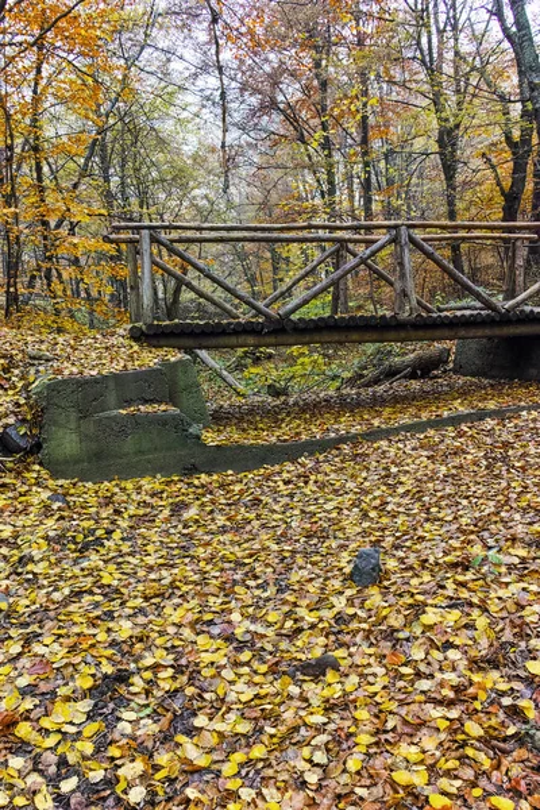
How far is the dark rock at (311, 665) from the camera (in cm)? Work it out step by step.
Opposite edges: (290, 676), (337, 659)
Physical size: about 25.0 cm
Size in pixels = sqrt((337 - 290)^2 + (676 - 659)^2) = 50 px
Focal length: about 550 px
Depth = focal length * physical size / size in pixels = 550 * 25.0 / 50 = 275.0 cm
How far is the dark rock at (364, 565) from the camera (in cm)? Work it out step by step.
Opposite edges: (365, 548), (365, 587)
Physical size: about 24.6 cm
Size in pixels = 587 - 548 = 39 px
Depth = focal length * physical size / size in pixels = 550 * 24.6 / 39 = 346.9 cm
